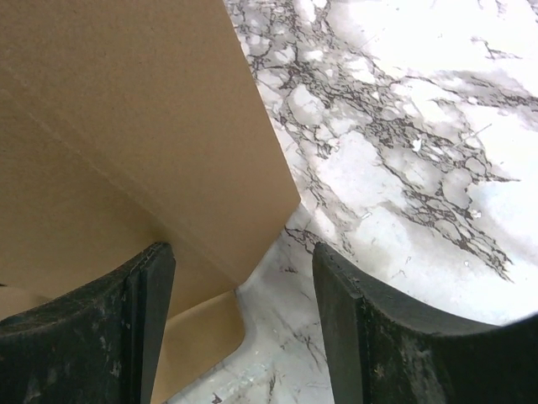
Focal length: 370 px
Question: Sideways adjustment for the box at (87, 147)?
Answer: 4 cm left.

